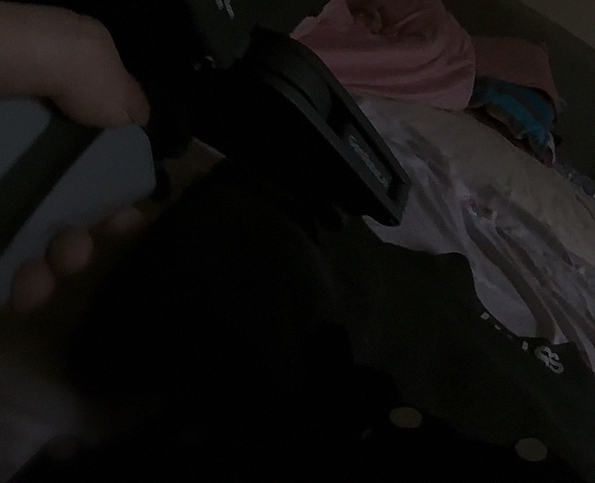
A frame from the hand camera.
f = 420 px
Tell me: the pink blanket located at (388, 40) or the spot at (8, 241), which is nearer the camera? the spot at (8, 241)
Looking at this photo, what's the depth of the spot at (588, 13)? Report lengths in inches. about 57.2 inches
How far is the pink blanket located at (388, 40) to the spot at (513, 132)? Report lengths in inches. about 28.8 inches
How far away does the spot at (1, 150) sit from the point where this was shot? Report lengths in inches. about 2.7 inches
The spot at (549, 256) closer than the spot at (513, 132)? yes
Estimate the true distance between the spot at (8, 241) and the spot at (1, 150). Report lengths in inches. about 0.8 inches
